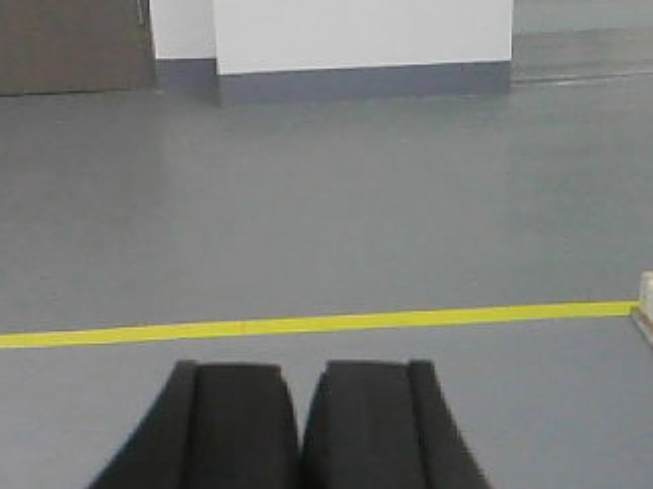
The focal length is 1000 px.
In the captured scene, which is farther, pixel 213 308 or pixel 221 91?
pixel 221 91

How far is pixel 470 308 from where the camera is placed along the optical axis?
6.495 ft

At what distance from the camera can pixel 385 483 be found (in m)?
0.104

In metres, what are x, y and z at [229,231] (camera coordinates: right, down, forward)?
(-0.229, -0.031, 2.340)

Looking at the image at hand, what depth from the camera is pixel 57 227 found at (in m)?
2.404

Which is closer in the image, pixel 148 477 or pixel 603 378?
pixel 148 477

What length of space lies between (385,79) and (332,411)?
3.151 metres

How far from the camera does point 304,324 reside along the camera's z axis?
6.385 feet

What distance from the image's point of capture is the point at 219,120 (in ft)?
10.094

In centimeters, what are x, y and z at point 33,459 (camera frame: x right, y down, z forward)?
(-46.3, 33.8, 159.7)

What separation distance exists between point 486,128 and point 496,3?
47.2 cm

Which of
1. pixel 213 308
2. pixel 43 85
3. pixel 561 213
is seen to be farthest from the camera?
pixel 43 85

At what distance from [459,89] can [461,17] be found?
242 millimetres

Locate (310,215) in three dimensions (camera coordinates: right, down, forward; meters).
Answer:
(-0.040, -0.071, 2.406)

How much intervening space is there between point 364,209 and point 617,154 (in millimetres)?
752

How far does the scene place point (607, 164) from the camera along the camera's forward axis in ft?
8.640

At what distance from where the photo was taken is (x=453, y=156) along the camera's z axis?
107.23 inches

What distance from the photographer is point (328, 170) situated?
2664mm

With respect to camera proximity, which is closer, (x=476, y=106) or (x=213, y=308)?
(x=213, y=308)

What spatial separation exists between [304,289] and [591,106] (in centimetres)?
140.6

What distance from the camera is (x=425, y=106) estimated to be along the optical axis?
3121mm

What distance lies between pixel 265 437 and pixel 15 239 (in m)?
2.356

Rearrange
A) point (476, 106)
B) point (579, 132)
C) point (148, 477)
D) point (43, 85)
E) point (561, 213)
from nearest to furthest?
point (148, 477) → point (561, 213) → point (579, 132) → point (476, 106) → point (43, 85)
